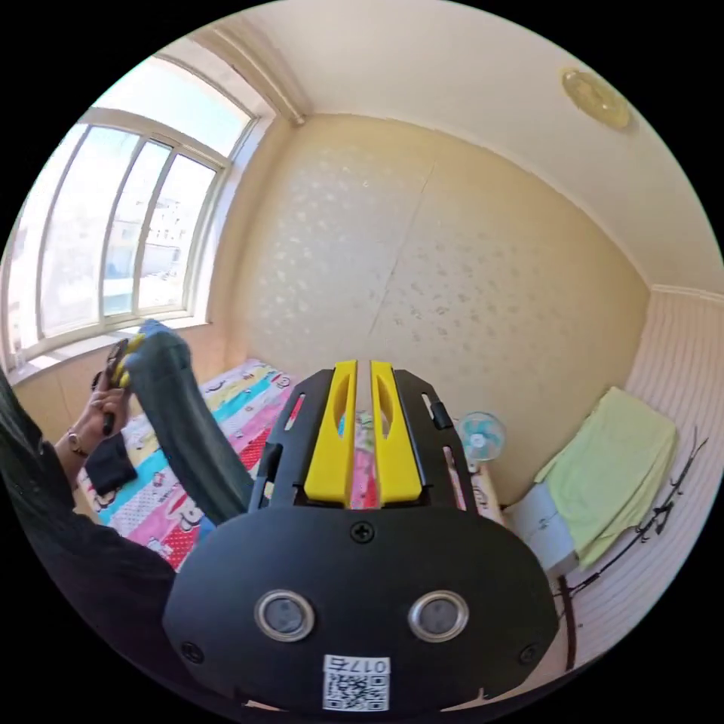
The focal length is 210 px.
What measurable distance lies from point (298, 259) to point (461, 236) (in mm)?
1276

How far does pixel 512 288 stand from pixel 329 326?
1.428 meters

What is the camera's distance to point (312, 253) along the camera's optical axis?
5.013ft

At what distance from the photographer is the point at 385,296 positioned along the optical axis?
147.8cm

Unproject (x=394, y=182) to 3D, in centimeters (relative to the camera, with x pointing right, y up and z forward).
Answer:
(26.9, 140.0, 120.8)

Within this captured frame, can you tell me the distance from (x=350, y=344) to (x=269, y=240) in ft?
3.882

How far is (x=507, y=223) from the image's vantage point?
108.3cm

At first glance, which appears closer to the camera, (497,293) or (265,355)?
(497,293)

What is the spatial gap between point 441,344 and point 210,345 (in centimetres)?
203.7

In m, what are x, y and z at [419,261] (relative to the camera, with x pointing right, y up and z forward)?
(0.428, 0.758, 1.347)

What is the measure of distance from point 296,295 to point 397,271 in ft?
2.752

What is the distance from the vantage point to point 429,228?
1260mm

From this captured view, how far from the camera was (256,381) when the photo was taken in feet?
5.288

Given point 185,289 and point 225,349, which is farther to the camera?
point 225,349

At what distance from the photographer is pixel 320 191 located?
1370 mm

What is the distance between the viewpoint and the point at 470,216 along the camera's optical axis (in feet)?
3.772

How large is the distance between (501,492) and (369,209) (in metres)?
2.832

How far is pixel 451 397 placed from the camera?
1548mm

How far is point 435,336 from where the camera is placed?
4.801ft

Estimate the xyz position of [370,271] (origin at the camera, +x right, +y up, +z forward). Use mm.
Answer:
(85, 714, 1453)
